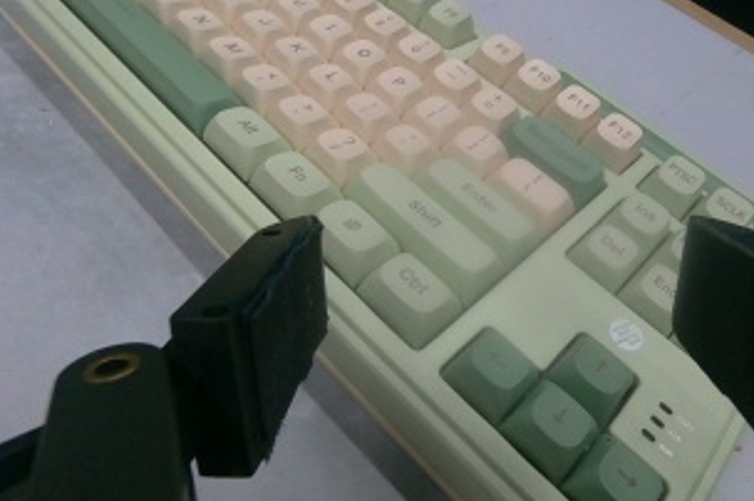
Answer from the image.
Looking at the picture, what's the actual width of the Ctrl key at (403,291)?
Answer: It measures about 2.2 cm.
What distance is the Ctrl key at (403,291) from the camera at?
Answer: It's roughly 13.7 cm from the lens.
